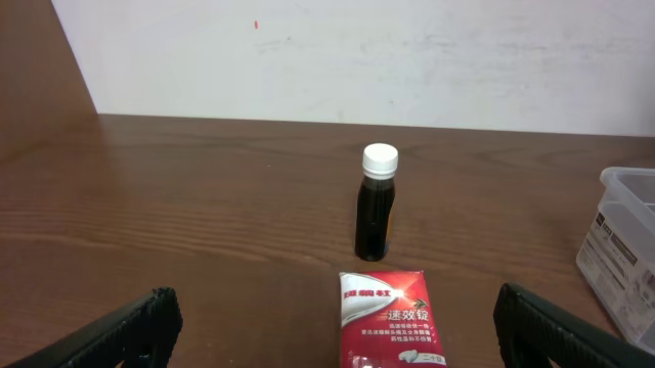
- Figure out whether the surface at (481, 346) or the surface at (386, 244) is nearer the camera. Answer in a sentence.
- The nearer one is the surface at (481, 346).
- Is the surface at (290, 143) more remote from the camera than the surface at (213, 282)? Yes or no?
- Yes
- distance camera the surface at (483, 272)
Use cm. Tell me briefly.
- 31.7 cm, roughly.
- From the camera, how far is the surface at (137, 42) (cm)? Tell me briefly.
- Roughly 58.4 cm from the viewpoint.
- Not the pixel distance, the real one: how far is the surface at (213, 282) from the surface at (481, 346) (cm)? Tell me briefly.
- Around 23.4 cm.
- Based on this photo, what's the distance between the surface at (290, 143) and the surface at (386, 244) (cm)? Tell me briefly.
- approx 28.7 cm
